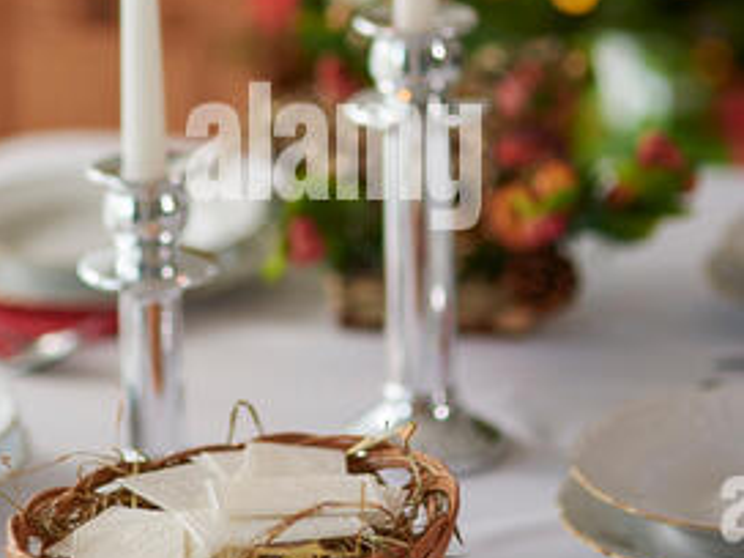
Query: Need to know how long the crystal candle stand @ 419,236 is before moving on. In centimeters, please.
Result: 24 centimeters
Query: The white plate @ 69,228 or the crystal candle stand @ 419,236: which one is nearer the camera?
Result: The crystal candle stand
